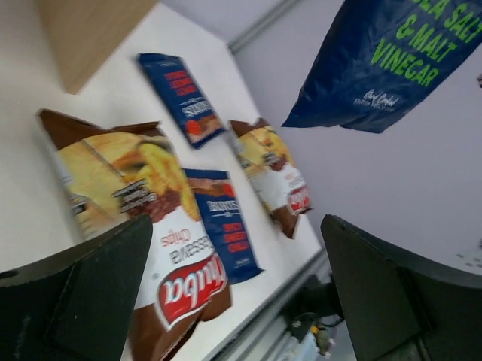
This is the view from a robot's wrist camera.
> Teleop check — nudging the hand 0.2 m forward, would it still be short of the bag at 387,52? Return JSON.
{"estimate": false}
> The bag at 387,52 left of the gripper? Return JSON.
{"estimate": false}
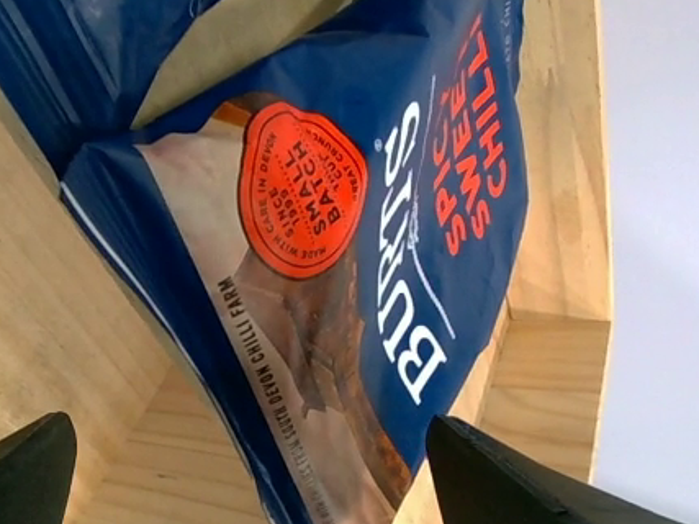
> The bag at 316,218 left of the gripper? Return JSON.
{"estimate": false}
